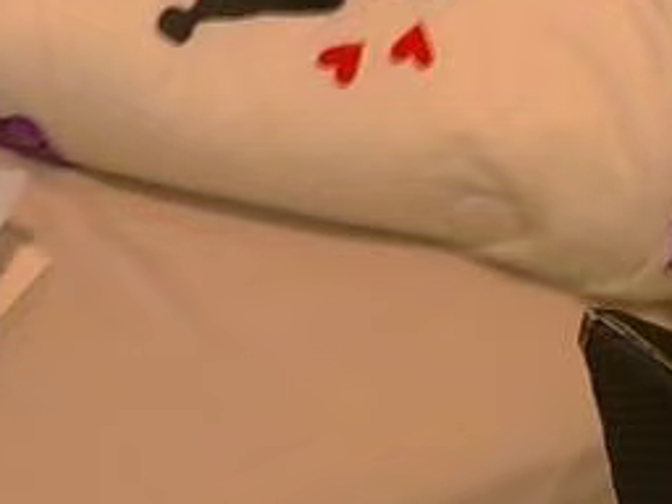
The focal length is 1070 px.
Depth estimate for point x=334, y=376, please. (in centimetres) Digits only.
49.1
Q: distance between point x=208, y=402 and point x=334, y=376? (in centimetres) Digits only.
5.9
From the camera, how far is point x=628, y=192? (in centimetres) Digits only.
49.7
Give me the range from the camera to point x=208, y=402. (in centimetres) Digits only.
46.9
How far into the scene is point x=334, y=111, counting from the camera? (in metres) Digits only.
0.491
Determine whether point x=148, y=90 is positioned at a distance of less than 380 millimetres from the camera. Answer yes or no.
no
